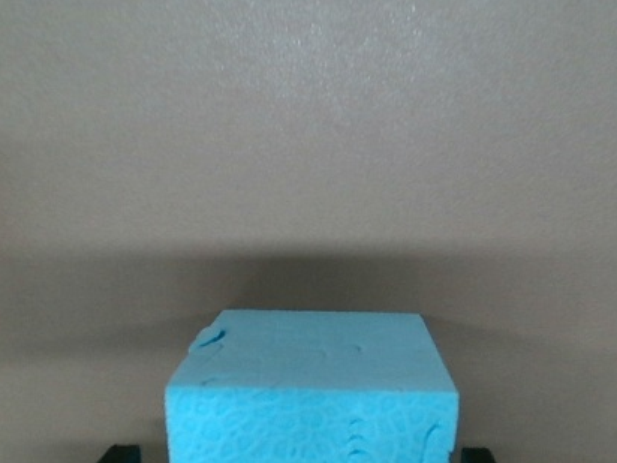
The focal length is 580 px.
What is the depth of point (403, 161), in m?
0.17
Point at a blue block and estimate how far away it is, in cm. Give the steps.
Position in the image: (312, 421)
Edges: (169, 454), (448, 454)
Span in pixels = 448 - 169 = 279 px
True span ≈ 5.5 cm
Distance = focal length × true span / span in pixels = 580 × 5.5 / 279 = 11.4 cm
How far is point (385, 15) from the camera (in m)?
0.16
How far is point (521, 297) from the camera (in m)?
0.17
